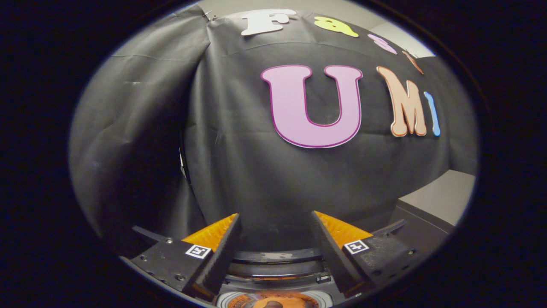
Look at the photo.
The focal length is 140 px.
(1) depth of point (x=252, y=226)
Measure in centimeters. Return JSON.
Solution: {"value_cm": 44}
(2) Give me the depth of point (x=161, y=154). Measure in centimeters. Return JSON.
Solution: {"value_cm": 24}
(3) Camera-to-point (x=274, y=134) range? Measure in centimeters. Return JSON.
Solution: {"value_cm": 40}
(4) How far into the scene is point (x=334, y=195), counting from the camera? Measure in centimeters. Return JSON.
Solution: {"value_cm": 41}
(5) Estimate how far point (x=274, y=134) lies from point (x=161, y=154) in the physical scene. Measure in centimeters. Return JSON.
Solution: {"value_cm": 31}
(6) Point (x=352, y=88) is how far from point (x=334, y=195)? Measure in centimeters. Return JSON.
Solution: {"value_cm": 39}
